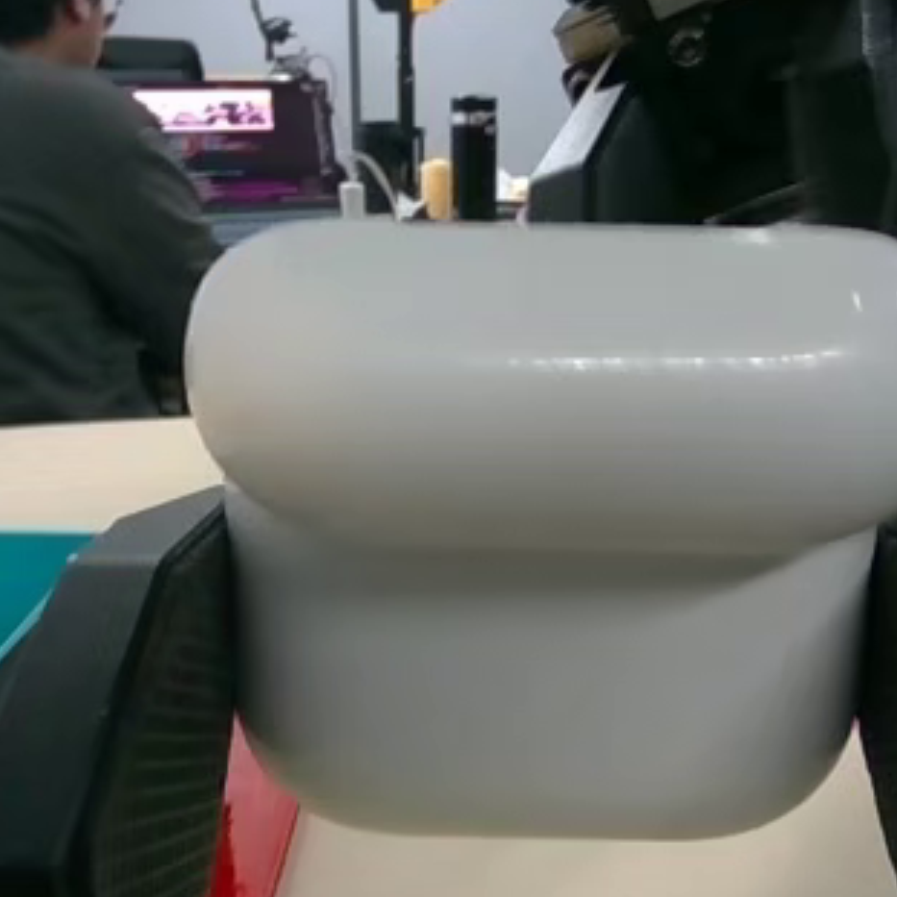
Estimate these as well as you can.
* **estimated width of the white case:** 4.9 cm
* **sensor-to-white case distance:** 7.7 cm
